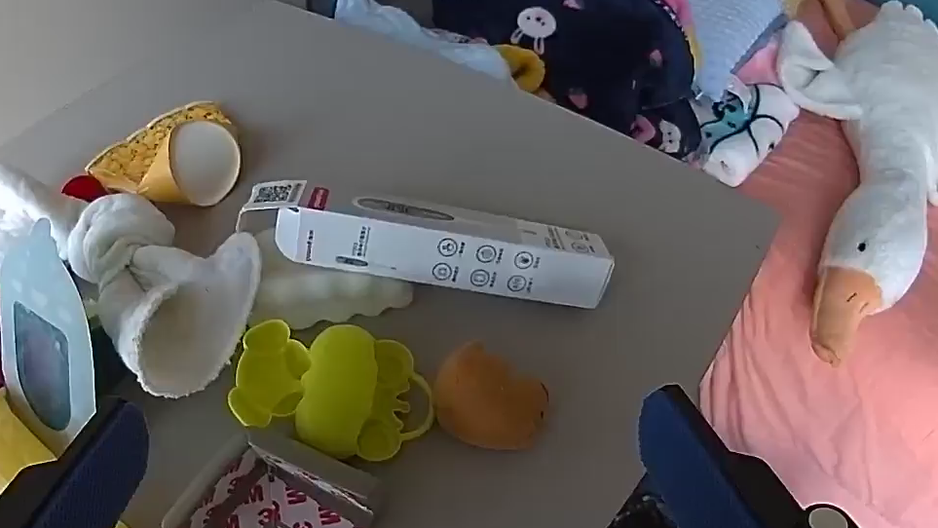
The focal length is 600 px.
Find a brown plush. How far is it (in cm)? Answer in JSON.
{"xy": [492, 408], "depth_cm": 21.6}
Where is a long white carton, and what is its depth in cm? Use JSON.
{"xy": [417, 241], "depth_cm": 25.2}
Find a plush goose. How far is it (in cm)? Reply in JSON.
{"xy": [887, 83], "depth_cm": 67.4}
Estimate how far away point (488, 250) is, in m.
0.253
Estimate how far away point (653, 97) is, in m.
0.529
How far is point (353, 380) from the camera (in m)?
0.224
